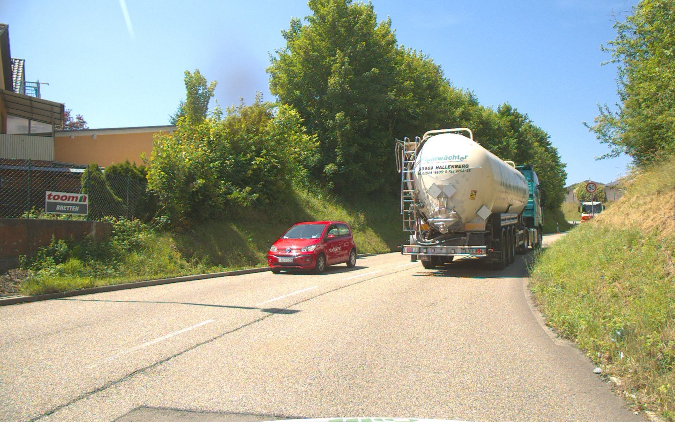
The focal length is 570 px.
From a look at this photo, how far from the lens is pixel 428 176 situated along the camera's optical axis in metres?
15.1

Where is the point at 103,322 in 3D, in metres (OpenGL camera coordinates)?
(-3.81, -1.74, -9.02)

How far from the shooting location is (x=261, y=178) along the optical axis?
74.8ft

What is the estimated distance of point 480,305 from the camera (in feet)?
33.9

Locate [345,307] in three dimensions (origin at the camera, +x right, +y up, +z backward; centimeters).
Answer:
(4, -173, -1031)

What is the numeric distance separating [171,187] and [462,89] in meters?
37.7

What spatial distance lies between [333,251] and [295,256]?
129 cm

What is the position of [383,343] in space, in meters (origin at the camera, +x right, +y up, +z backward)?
(0.53, -1.69, -7.44)

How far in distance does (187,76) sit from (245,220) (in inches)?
229

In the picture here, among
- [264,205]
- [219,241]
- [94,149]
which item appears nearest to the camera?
[219,241]

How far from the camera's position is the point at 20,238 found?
1277cm

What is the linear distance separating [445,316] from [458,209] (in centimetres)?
614

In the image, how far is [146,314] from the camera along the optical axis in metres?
9.76

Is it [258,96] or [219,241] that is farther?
[258,96]

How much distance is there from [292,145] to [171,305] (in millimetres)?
16658

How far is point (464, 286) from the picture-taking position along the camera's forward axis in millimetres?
13361

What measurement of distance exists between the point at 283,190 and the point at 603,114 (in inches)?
493

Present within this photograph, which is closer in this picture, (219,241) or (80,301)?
(80,301)

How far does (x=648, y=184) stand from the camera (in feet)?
41.9

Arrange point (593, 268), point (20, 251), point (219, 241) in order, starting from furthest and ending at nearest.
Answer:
1. point (219, 241)
2. point (20, 251)
3. point (593, 268)

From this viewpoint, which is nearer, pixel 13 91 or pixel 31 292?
pixel 31 292

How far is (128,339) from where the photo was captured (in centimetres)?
763

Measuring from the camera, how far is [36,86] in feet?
101
